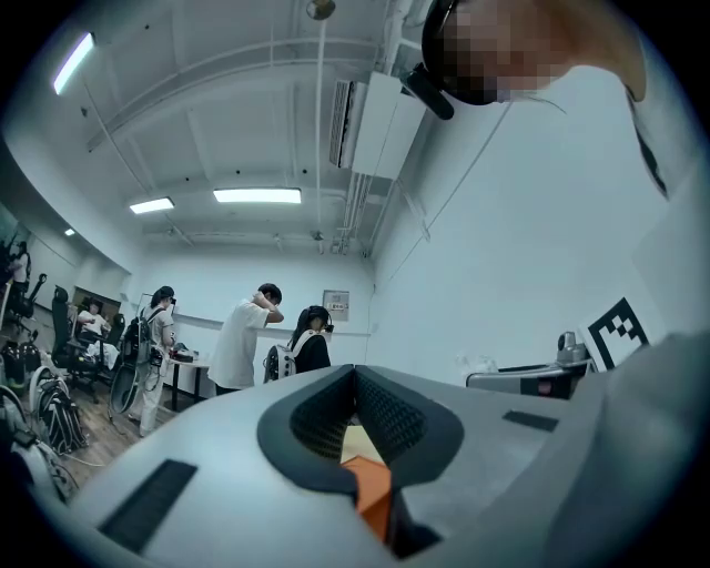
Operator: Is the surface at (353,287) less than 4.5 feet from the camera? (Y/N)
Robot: N
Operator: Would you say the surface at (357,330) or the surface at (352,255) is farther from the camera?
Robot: The surface at (352,255) is further.
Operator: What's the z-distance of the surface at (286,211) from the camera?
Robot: Somewhere near 8.7 feet.
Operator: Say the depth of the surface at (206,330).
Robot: Maybe 8.0 feet.
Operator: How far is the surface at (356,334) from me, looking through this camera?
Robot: 9.1 feet or so.
